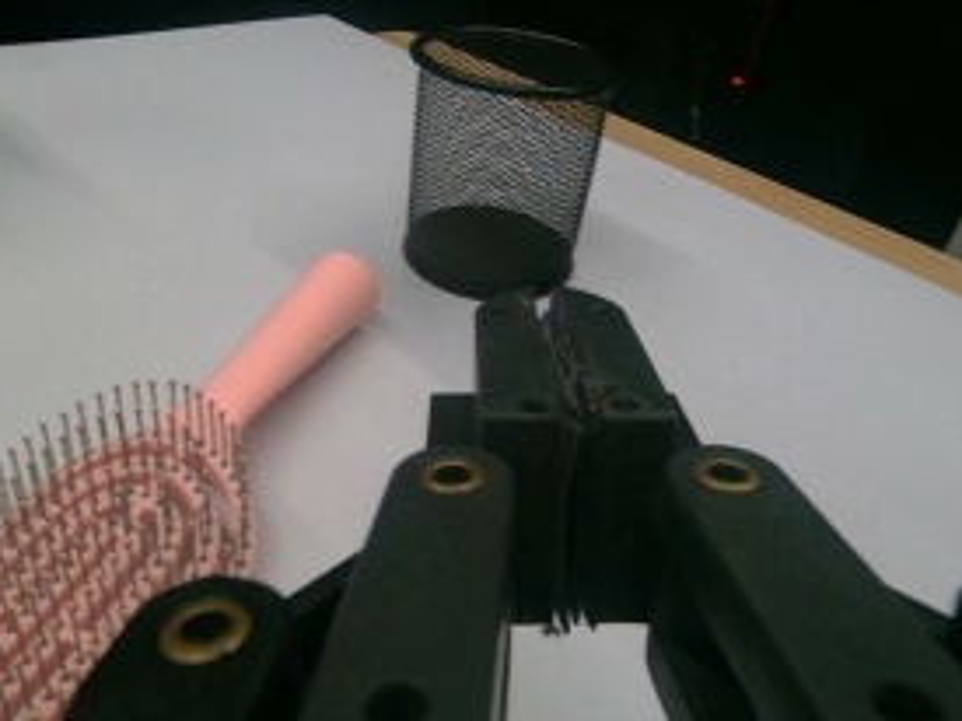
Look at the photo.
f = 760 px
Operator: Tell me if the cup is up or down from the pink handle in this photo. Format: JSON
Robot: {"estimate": "up"}
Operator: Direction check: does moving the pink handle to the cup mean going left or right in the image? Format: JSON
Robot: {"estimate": "right"}
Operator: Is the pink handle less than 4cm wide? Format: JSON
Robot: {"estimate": true}
